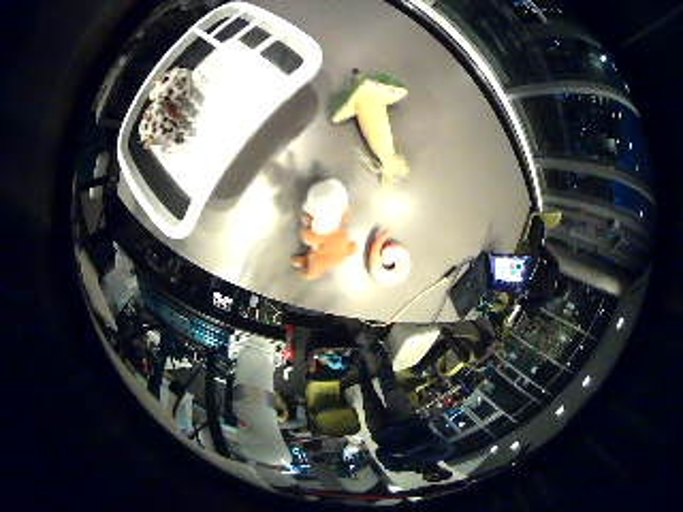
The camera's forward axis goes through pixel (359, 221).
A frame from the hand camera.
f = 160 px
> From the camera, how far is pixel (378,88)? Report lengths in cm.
26.4cm
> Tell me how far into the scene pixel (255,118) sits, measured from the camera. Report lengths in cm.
16.0cm
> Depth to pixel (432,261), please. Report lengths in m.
0.501m
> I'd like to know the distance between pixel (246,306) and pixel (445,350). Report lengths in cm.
268.1cm
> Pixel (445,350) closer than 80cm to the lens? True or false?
false
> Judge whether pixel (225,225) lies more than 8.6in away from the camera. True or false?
true
